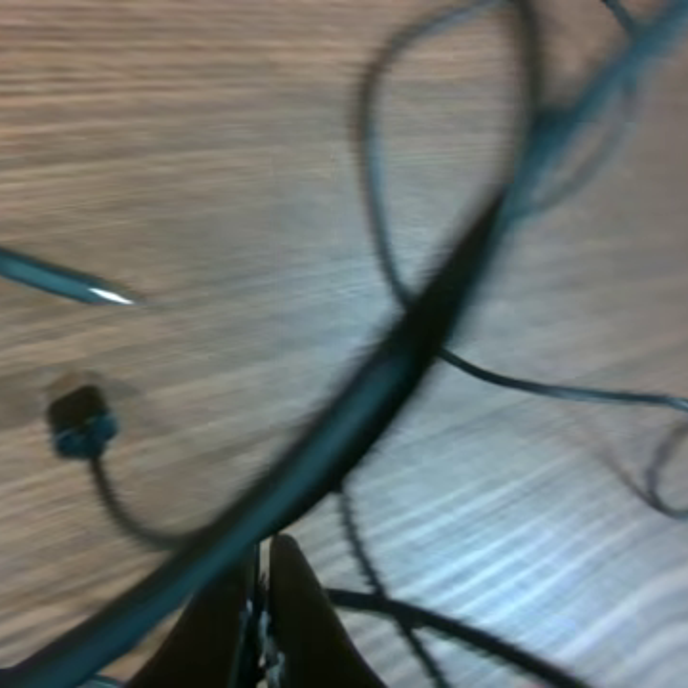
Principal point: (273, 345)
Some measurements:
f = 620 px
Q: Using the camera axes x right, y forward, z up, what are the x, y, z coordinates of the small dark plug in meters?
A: -0.051, 0.166, -0.020
